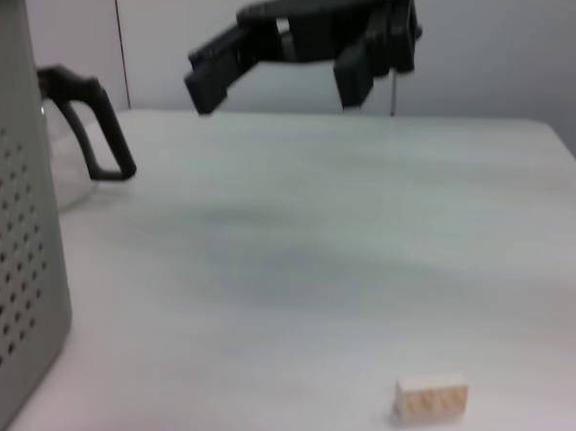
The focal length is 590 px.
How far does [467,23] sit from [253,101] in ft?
1.010

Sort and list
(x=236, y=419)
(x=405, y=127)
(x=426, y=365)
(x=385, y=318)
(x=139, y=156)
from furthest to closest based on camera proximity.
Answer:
(x=405, y=127), (x=139, y=156), (x=385, y=318), (x=426, y=365), (x=236, y=419)

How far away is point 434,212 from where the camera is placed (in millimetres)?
492

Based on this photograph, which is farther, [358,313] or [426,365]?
[358,313]

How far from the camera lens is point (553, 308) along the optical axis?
1.173 feet

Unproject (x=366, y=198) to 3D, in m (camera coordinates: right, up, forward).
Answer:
(0.070, 0.015, 0.522)

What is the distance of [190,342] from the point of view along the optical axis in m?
0.327

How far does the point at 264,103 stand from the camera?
863 mm

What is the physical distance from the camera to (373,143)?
2.228ft

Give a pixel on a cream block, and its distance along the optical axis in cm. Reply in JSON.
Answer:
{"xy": [432, 399], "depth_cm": 27.0}

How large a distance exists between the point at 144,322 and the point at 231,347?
60mm

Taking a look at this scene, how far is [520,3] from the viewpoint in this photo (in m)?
0.750

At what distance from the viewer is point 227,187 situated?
1.815 ft

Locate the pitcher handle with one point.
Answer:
[94,135]

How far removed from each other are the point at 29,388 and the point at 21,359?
0.74 inches

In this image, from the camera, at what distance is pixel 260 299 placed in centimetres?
36.8

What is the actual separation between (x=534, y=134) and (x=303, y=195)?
33.4 centimetres

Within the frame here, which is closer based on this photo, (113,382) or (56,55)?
(113,382)

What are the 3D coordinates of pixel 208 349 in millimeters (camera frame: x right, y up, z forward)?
(-43, -74, 321)

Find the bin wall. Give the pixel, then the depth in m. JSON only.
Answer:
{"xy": [13, 230], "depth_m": 0.259}
